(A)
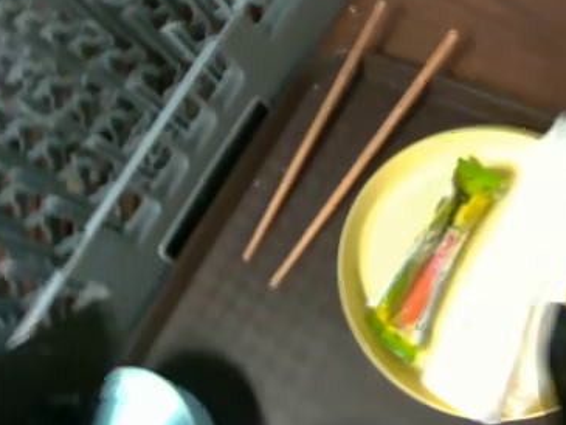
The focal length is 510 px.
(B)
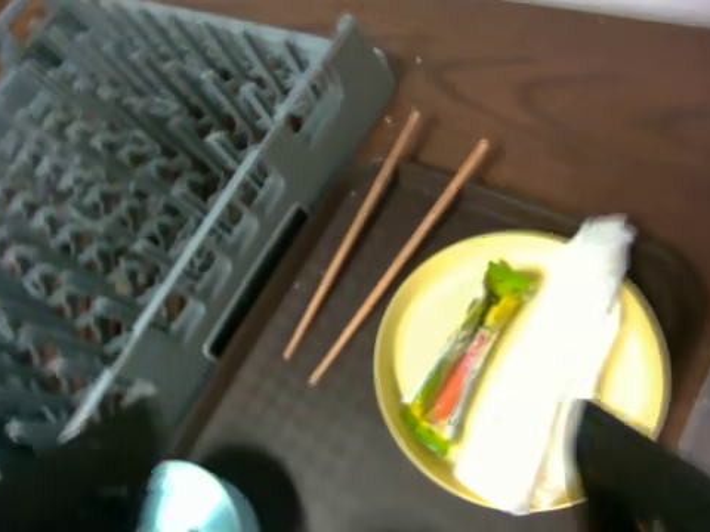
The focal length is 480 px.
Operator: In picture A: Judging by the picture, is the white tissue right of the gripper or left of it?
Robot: Right
